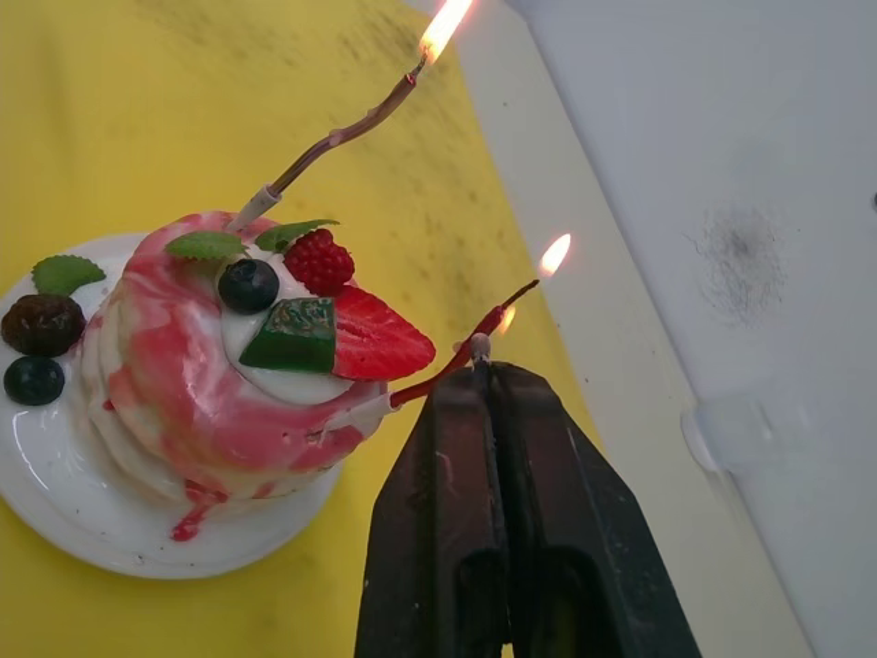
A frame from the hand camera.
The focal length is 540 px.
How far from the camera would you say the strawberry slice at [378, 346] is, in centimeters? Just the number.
13.9
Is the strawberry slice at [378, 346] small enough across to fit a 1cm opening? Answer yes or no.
No
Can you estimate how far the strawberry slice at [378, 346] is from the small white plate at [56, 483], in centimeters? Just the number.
9.9
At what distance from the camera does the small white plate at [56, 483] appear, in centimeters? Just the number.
14.7
